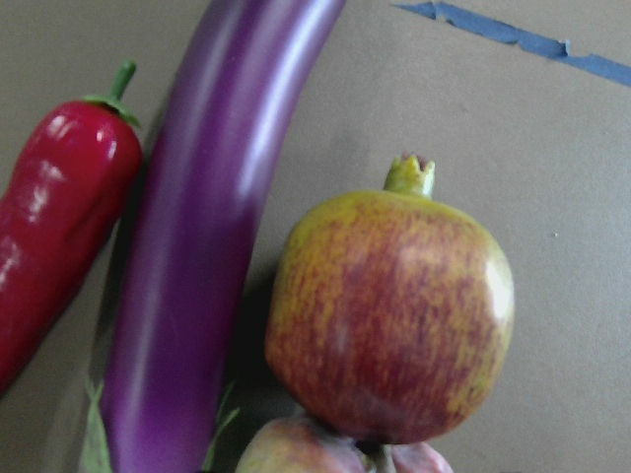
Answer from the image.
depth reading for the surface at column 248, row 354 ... 17 centimetres
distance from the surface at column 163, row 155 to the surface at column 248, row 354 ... 8 centimetres
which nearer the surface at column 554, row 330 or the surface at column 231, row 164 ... the surface at column 231, row 164
